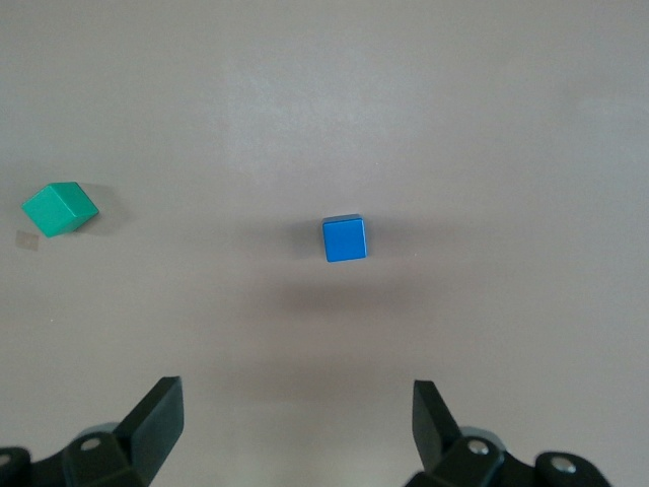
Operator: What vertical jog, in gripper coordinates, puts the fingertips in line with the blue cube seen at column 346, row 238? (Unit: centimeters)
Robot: Up 3.1 cm.
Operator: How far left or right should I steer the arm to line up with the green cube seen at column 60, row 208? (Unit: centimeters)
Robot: Left 30.8 cm.
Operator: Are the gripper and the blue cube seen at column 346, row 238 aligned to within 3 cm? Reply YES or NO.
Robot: NO.
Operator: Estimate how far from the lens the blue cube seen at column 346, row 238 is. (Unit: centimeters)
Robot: 47.8 cm.
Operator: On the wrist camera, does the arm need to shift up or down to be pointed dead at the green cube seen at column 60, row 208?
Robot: Up.
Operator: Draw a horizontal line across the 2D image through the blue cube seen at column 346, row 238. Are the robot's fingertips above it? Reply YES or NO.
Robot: NO.
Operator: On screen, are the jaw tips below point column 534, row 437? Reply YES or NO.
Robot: NO.
